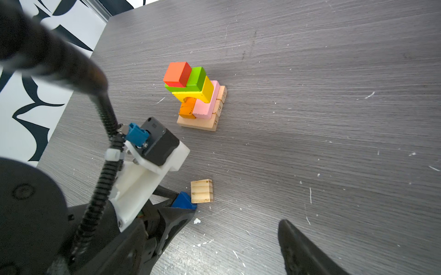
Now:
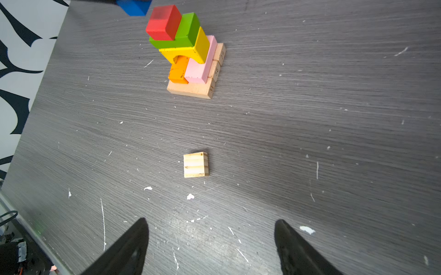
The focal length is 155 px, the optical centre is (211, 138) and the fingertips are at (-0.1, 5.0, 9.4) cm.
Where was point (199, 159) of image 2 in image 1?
[205, 186]
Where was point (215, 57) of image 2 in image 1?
[218, 97]
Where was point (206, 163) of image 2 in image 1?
[211, 189]
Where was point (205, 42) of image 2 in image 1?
[210, 87]
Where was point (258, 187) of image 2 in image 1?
[259, 211]
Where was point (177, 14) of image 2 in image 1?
[189, 68]
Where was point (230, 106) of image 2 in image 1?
[232, 138]
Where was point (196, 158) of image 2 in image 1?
[202, 185]
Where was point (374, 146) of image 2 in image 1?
[357, 174]
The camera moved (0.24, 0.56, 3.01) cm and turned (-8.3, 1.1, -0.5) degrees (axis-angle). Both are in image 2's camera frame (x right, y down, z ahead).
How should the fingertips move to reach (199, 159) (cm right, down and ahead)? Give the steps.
Match in image 1: (205, 186)
Lens distortion: small
With the camera's turn undone = (205, 186) rotated by (8.3, -1.1, 0.5) degrees = (202, 162)
Parallax in x = 202 - 199 = 3 px, too small to triangulate
Depth by eye: about 19.9 cm
Right of the camera = (x - centre x) * depth / focal length = (199 - 211) * 19.9 / 155 = -1.5 cm
Down from the camera = (y - centre y) * depth / focal length = (159 - 138) * 19.9 / 155 = 2.7 cm
Offset = (right, down, depth) - fingertips = (-1.5, 2.7, 19.9) - (-0.1, 5.0, 9.4) = (-1.4, -2.3, 10.5) cm
Between the fingers? no
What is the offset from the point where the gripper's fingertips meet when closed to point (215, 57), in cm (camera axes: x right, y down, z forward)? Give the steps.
Match in image 1: (218, 97)
Lens distortion: small, but non-square pixels can throw off triangulation
Depth by eye: about 21.9 cm
Right of the camera: about 0.6 cm
Down from the camera: about -10.7 cm
Offset = (right, down, depth) - fingertips = (0.6, -10.7, 21.9) - (-0.1, 5.0, 9.4) = (0.7, -15.7, 12.5) cm
Between the fingers? no
